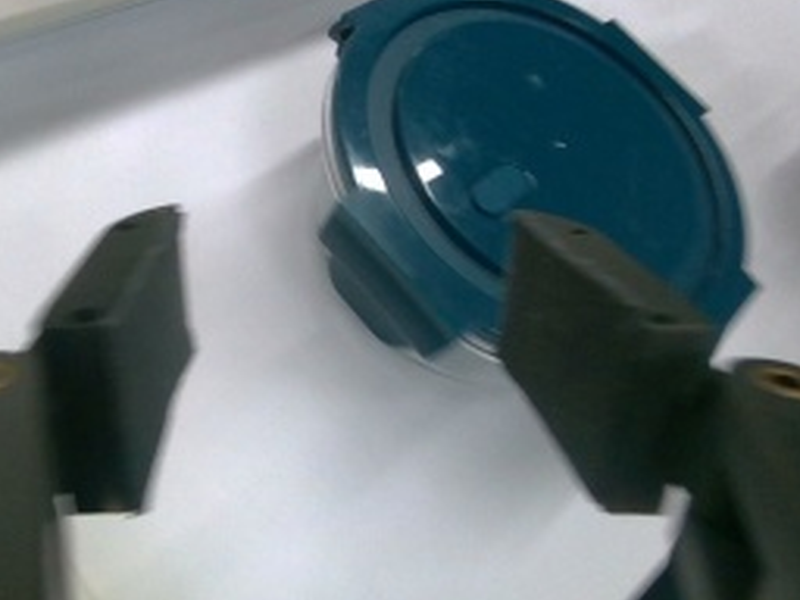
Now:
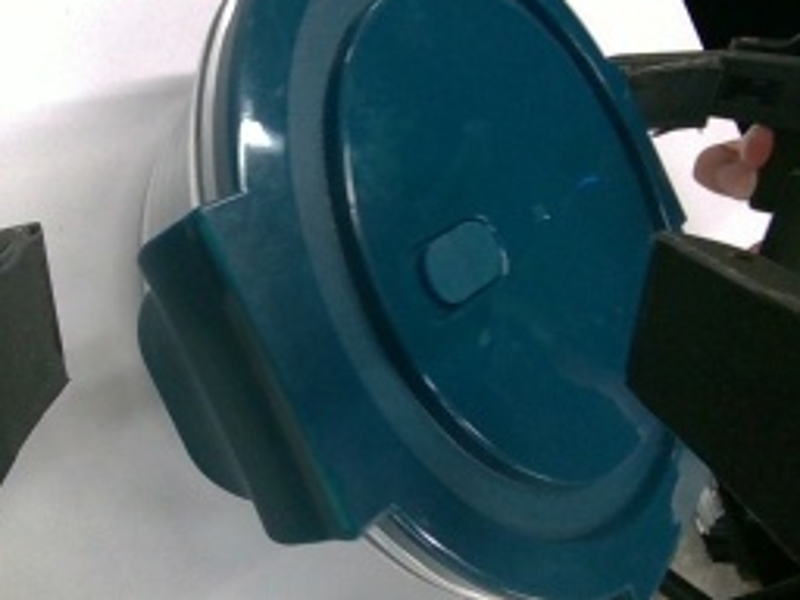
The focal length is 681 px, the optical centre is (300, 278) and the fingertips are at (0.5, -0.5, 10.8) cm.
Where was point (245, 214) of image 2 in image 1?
[363, 200]
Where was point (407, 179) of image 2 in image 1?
[453, 154]
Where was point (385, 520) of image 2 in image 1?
[481, 331]
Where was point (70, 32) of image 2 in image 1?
[247, 138]
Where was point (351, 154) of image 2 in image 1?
[414, 152]
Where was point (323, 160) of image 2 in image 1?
[398, 160]
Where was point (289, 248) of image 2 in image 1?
[391, 212]
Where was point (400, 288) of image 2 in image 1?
[462, 214]
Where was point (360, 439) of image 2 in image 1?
[456, 294]
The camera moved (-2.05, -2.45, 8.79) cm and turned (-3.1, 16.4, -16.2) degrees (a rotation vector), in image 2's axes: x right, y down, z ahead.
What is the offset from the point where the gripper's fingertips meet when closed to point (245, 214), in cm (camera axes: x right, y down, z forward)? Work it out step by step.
Match in image 1: (363, 200)
Lens distortion: small
Without the rotation = (363, 200) rotated by (3.1, -16.4, 16.2) degrees = (194, 155)
Shift in y = 155 - 214 = -59 px
Pixels from centre = 155 - 278 = -123 px
Depth = (focal length · move down - pixels from centre · move ahead) / shift = (681 · (-2.45) - (-123) · 8.79) / (-59) = (-1668.45 - (-1081.17)) / (-59) = -587.28 / (-59) = 10.0 cm
Right of the camera = (x - centre x) · depth / focal length = (245 - 300) · 10.0 / 681 = -0.8 cm
Down from the camera = (y - centre y) · depth / focal length = (214 - 278) · 10.0 / 681 = -0.9 cm
From the fingertips = (right, down, depth) - fingertips = (-0.8, -0.9, 10.0) - (0.5, -0.5, 10.8) = (-1.3, -0.4, -0.8) cm
If I closed now, would that point be between the fingertips? yes
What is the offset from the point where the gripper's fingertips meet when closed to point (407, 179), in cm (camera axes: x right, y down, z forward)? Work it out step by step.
Match in image 1: (453, 154)
Lens distortion: small
Without the rotation = (453, 154) rotated by (3.1, -16.4, 16.2) degrees = (292, 140)
Shift in x = 292 - 407 = -115 px
Pixels from centre = 292 - 300 = -8 px
Depth = (focal length · move right - pixels from centre · move ahead) / shift = (681 · (-2.05) - (-8) · 8.79) / (-115) = (-1396.05 - (-70.32)) / (-115) = -1325.73 / (-115) = 11.5 cm
Right of the camera = (x - centre x) · depth / focal length = (407 - 300) · 11.5 / 681 = 1.8 cm
Down from the camera = (y - centre y) · depth / focal length = (179 - 278) · 11.5 / 681 = -1.7 cm
From the fingertips = (right, down, depth) - fingertips = (1.8, -1.7, 11.5) - (0.5, -0.5, 10.8) = (1.3, -1.2, 0.7) cm
If I closed now, would that point be between the fingertips? maybe
